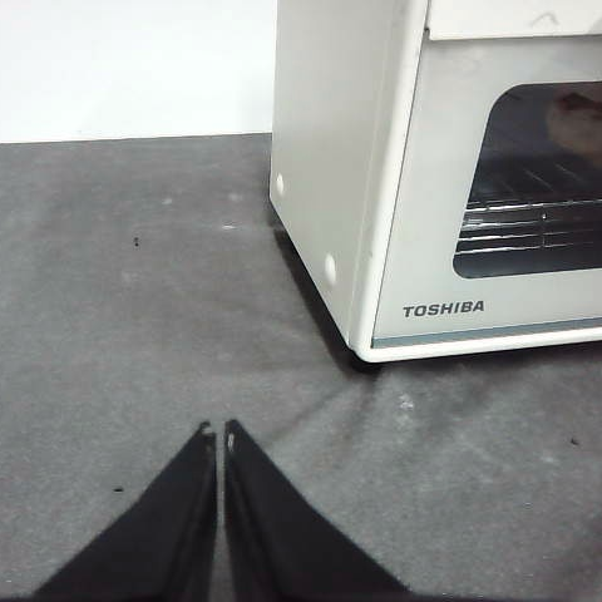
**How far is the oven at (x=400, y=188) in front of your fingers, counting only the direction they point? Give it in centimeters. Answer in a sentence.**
The fingertips would draw level with the oven at (x=400, y=188) after a forward move of 12.3 cm.

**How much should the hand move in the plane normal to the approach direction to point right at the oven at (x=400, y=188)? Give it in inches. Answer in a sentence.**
In the gripper frame, pointing the fingers straight at the oven at (x=400, y=188) calls for a shift of 2.9 in to the right and 1.3 in up.

